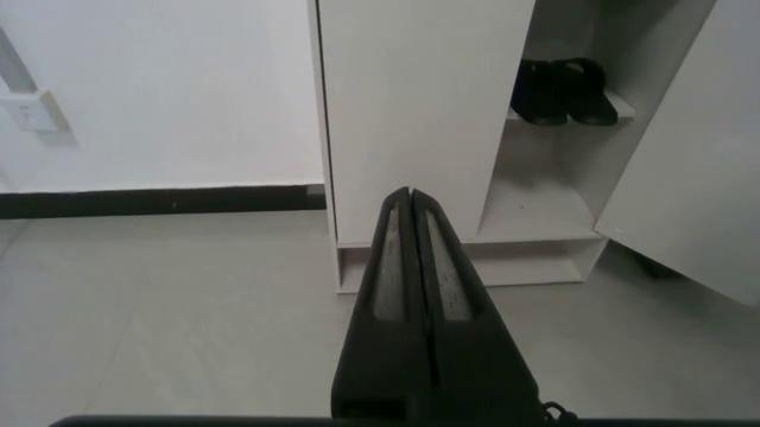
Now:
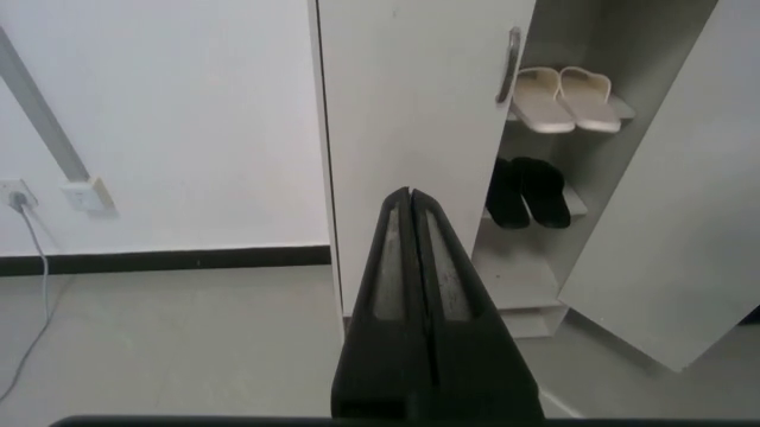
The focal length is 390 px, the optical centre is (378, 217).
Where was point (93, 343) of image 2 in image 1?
[44, 290]
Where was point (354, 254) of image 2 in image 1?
[349, 151]
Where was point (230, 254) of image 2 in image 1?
[210, 194]
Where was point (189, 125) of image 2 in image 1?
[152, 17]
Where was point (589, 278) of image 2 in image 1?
[636, 195]
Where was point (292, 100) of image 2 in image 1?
out of view
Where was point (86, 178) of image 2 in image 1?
[32, 89]
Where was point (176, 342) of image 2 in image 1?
[142, 288]
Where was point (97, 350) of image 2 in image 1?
[49, 297]
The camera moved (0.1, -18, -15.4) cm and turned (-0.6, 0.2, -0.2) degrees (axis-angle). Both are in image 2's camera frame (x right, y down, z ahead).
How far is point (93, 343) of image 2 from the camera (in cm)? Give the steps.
Match in image 1: (44, 290)
Lens distortion: small
With the camera's turn undone = (44, 290) rotated by (0.6, -0.2, 0.2) degrees = (42, 285)
Parallax in y = 285 - 343 = -58 px
Pixels from centre = 285 - 217 = 68 px
Depth = (focal length × move down - pixels from centre × move ahead) / parallax = (390 × (-18) - 68 × (-15.4)) / (-58) = (-7020 - (-1047.2)) / (-58) = -5972.8 / (-58) = 103.0 cm
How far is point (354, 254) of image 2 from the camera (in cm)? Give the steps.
Match in image 1: (349, 151)
Lens distortion: small
With the camera's turn undone = (349, 151) rotated by (0.6, -0.2, 0.2) degrees = (348, 147)
Parallax in y = 147 - 254 = -107 px
Pixels from centre = 147 - 217 = -70 px
Depth = (focal length × move down - pixels from centre × move ahead) / parallax = (390 × (-18) - (-70) × (-15.4)) / (-107) = (-7020 - 1078) / (-107) = -8098 / (-107) = 75.7 cm
